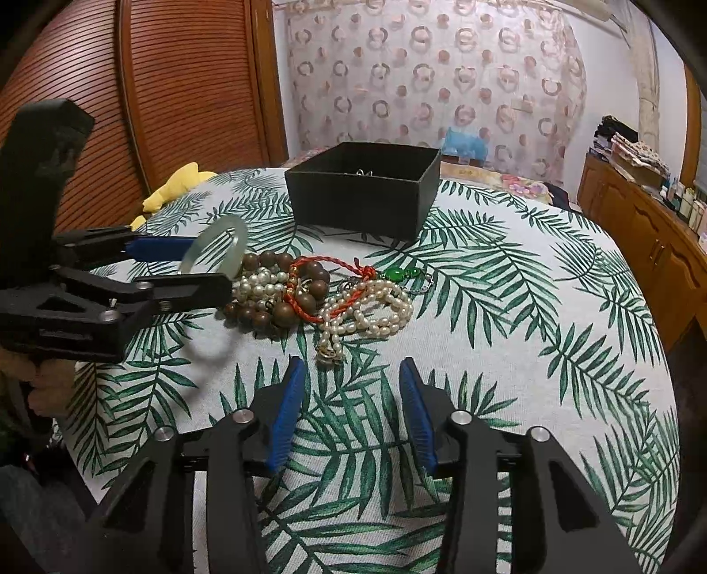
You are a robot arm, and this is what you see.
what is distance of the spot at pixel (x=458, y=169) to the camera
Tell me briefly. Roughly 46.8 in.
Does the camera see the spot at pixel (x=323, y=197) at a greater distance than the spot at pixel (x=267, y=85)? No.
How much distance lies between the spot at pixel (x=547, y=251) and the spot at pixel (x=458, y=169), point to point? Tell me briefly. That's roughly 47.0 in.
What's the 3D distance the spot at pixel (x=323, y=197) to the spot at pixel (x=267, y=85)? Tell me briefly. Around 56.4 in, point to point.
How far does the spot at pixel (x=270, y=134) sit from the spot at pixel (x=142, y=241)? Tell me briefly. The distance is about 57.4 in.
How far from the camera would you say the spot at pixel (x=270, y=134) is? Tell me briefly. It's about 50.1 in away.
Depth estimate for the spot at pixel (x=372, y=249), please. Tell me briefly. Close to 9.0 in.
